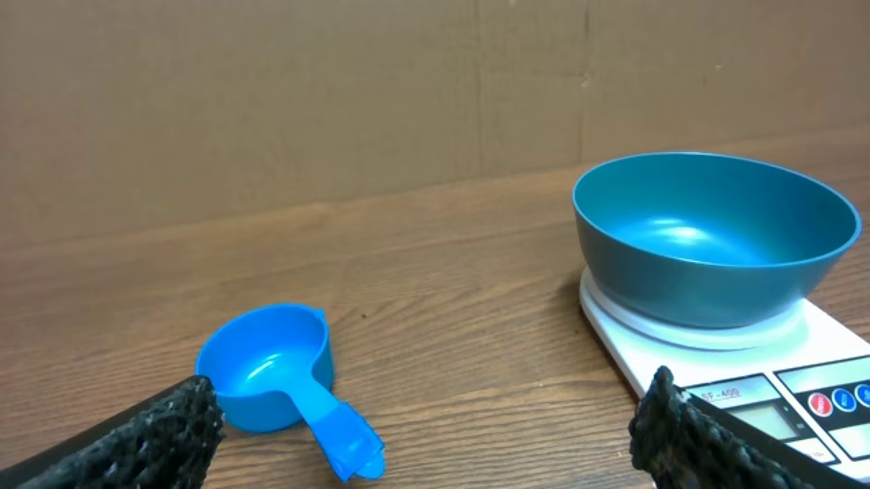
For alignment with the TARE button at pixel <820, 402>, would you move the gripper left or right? right
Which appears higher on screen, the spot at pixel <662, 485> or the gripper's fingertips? In the image, the gripper's fingertips appear higher than the spot at pixel <662, 485>.
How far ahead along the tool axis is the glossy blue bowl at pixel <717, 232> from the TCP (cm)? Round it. Still 25cm.
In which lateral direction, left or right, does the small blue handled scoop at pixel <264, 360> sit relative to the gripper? Should be left.
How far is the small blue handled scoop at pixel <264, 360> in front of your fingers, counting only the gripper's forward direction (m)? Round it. Around 0.19m forward.
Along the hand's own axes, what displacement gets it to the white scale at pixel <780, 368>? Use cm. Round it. Shift 21cm right, 11cm down and 14cm forward.
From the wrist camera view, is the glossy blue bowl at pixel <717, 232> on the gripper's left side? Nope.
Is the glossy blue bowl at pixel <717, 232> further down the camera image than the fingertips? Nope.
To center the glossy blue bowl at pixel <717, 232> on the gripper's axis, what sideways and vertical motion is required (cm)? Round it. Shift 23cm right and 7cm down.
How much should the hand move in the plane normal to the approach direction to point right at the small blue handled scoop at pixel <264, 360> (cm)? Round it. The gripper should go 13cm left and 15cm down.
